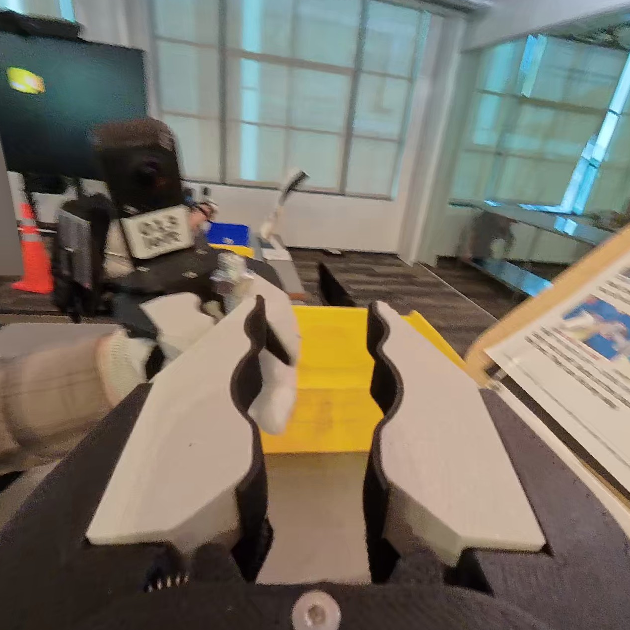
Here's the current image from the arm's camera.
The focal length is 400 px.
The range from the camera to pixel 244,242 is 280.6 centimeters.
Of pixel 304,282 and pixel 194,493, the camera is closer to pixel 194,493.
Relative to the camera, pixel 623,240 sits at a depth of 34.4 centimeters.
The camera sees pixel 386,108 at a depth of 514.3 centimeters.
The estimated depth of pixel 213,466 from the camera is 7.1 centimeters.
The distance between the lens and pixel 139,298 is 23.3 centimeters.
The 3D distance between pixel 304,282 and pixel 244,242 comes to 156.4 centimeters.
